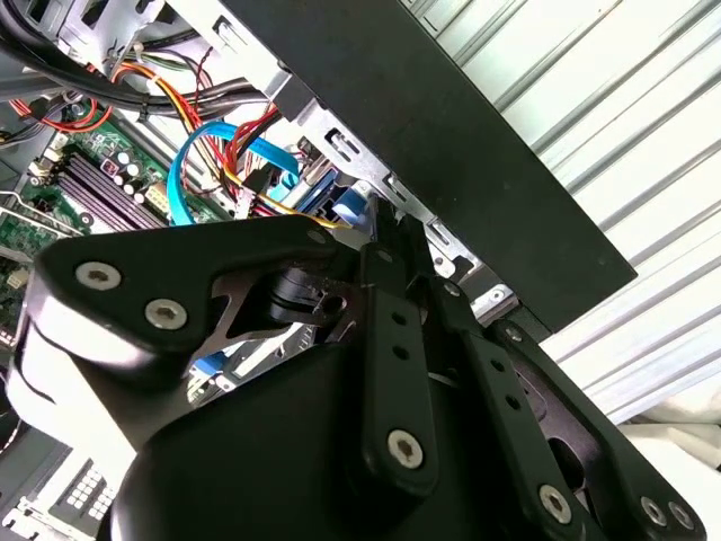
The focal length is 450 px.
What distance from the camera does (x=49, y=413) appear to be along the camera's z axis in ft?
0.240

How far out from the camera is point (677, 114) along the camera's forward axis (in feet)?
0.938

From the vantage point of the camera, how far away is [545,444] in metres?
0.080

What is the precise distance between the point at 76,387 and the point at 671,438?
30.10 inches

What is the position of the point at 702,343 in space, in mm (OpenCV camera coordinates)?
(279, 61, 358)

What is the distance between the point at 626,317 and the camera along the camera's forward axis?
356 mm

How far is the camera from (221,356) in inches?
8.37

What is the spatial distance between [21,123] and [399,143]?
31.4 cm

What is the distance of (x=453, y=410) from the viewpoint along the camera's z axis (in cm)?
8.7

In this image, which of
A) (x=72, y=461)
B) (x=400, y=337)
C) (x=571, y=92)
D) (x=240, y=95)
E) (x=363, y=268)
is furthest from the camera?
(x=72, y=461)

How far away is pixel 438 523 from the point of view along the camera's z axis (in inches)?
2.53

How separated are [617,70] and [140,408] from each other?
32.3 cm

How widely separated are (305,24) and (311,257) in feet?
0.232

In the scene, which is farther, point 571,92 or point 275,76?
point 571,92

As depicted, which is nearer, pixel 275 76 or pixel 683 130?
pixel 275 76

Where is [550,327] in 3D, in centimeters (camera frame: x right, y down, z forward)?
(7.1, 2.2, 16.6)

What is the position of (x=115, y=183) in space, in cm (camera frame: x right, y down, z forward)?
(-17.8, -6.2, 32.4)

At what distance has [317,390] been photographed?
7.7 cm

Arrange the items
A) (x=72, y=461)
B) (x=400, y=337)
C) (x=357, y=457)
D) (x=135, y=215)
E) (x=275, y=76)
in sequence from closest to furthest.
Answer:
(x=357, y=457) < (x=400, y=337) < (x=275, y=76) < (x=135, y=215) < (x=72, y=461)

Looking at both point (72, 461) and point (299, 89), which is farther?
point (72, 461)

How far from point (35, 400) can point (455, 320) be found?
0.296ft

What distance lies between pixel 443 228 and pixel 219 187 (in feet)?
0.714

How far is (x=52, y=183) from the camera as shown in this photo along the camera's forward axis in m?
0.326
